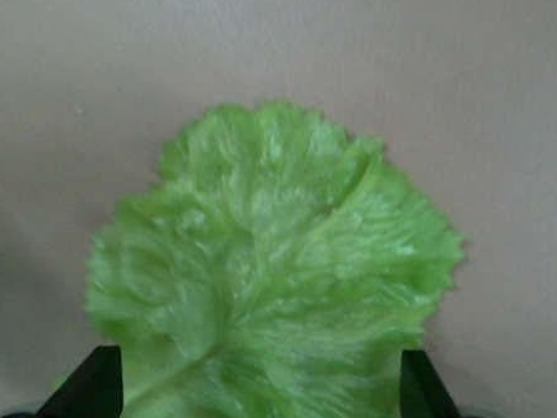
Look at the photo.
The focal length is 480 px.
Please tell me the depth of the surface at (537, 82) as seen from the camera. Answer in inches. 5.9 in or so.
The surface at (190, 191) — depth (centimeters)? Around 17.2 cm.
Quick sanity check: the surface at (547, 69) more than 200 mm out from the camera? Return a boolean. false
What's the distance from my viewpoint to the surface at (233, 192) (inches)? Around 6.6 in.
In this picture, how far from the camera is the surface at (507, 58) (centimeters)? Roughly 15.1 cm from the viewpoint.
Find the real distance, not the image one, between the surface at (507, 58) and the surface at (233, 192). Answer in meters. Around 0.101 m, point to point.
